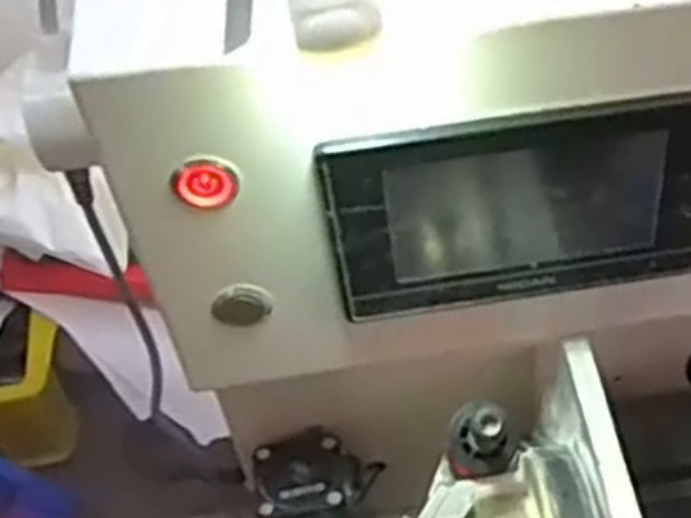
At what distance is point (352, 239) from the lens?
1.260ft

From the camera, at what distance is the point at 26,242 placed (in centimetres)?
61.8

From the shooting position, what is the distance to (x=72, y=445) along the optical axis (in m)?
0.675

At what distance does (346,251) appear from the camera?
1.270 feet

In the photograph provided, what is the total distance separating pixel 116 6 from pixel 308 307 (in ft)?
0.410

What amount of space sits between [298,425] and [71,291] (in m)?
0.212

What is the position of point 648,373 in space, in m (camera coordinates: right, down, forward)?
(0.152, 0.057, 0.527)

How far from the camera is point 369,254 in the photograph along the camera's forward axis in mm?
391

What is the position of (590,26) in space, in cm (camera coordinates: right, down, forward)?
(7.7, -7.2, 33.7)

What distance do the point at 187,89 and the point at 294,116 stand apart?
0.109ft

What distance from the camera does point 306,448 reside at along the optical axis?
0.518m

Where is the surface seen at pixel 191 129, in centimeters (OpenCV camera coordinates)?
(-4.7, -4.0, 35.6)

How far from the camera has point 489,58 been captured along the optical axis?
0.337 m

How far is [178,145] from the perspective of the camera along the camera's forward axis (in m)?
0.359

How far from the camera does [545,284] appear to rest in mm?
407
